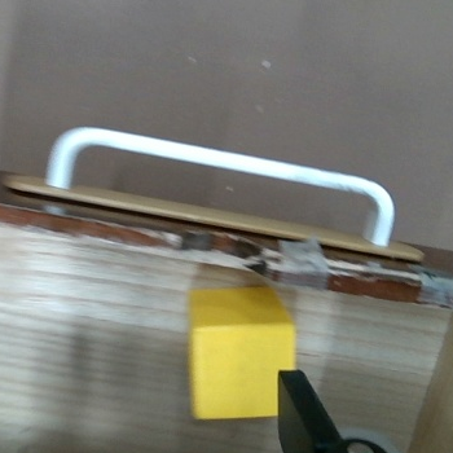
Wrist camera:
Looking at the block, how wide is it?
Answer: Around 4.9 cm across.
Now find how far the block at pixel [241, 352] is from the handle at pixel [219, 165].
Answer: My estimate is 8.6 cm.
